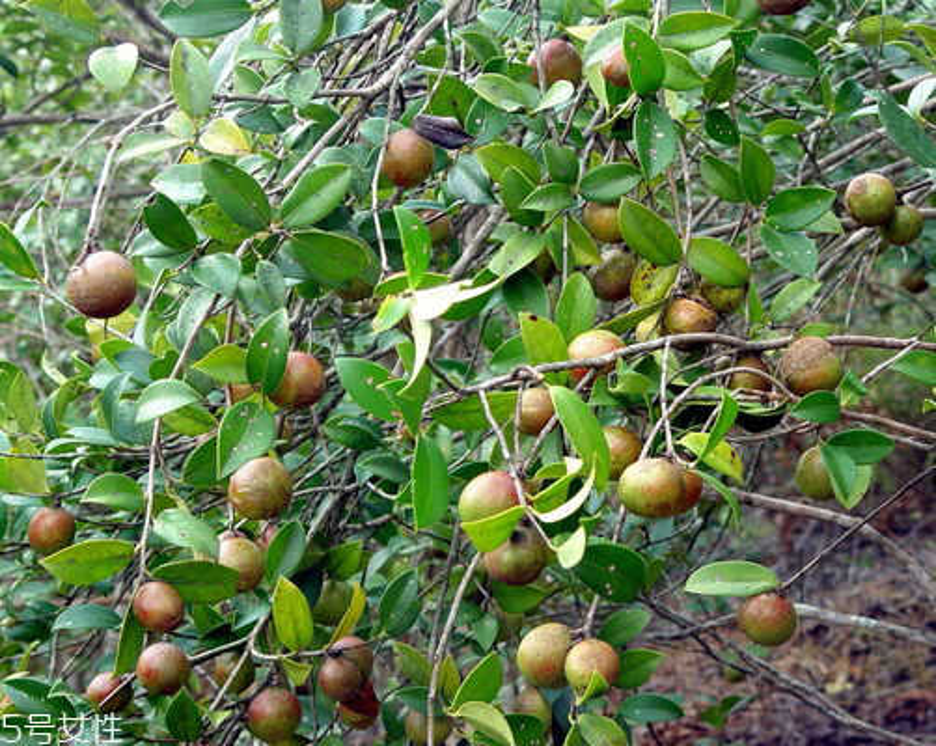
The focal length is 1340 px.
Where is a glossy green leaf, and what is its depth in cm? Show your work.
Pixel: (90, 560)
Opposite edges: (47, 569), (133, 552)
Size in the image = √((133 − 47)² + (569 − 552)²) = 88 px
True size ≈ 4.5 cm
Distance = focal length × true size ÷ size in the image = 1340 × 4.5 ÷ 88 = 68.5 cm
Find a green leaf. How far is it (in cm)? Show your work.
Pixel: (429, 483)
Opposite edges: (429, 439), (429, 524)
Size in the image = 524 − 439 = 85 px
True size ≈ 4.1 cm
Distance = focal length × true size ÷ size in the image = 1340 × 4.1 ÷ 85 = 64.6 cm
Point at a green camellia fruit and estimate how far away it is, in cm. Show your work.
Pixel: (545, 655)
Opposite edges: (537, 685), (552, 621)
Size in the image = √((552 − 537)² + (685 − 621)²) = 66 px
True size ≈ 3.3 cm
Distance = focal length × true size ÷ size in the image = 1340 × 3.3 ÷ 66 = 67.0 cm
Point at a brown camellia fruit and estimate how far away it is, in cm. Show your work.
Pixel: (101, 286)
Opposite edges: (69, 299), (133, 271)
Size in the image = √((133 − 69)² + (299 − 271)²) = 70 px
True size ≈ 3.7 cm
Distance = focal length × true size ÷ size in the image = 1340 × 3.7 ÷ 70 = 70.8 cm
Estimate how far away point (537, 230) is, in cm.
74.3
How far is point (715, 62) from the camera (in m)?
0.774
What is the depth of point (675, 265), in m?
0.724
